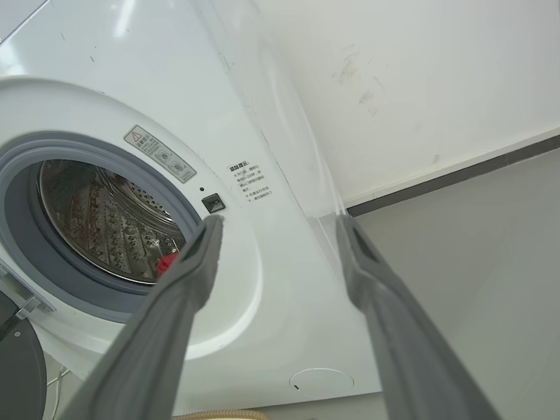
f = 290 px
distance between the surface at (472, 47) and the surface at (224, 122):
76.9 cm
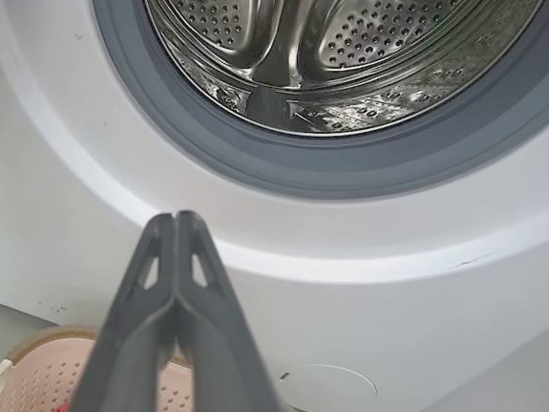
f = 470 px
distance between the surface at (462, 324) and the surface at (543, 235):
11.6 cm
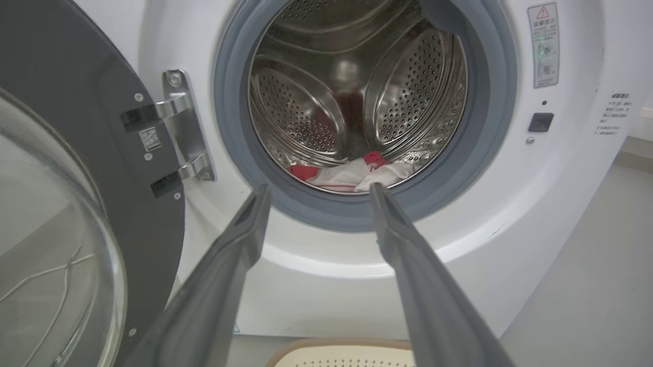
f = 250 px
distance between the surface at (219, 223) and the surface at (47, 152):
21.5 cm
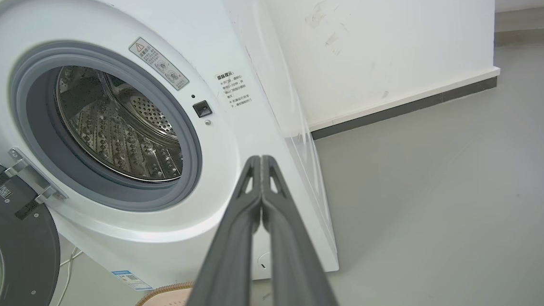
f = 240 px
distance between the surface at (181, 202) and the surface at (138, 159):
36.0 cm
